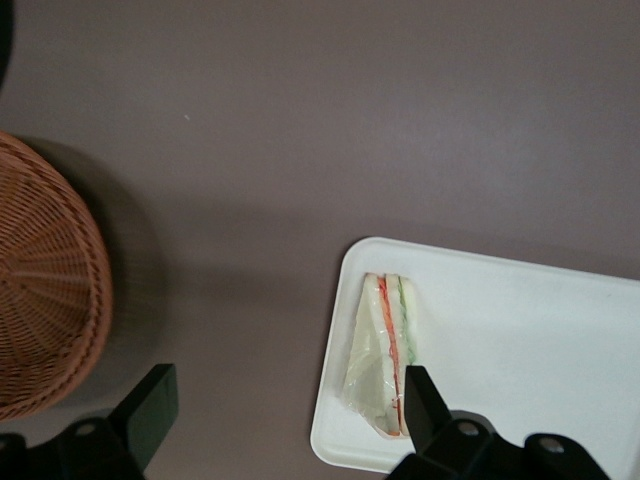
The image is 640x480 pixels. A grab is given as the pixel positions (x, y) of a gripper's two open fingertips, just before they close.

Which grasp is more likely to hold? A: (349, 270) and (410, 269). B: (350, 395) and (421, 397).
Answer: B

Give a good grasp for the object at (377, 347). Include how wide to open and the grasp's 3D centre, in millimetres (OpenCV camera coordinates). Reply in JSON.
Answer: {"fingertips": [[361, 416], [407, 398]], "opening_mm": 44, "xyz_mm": [55, 144, 343]}

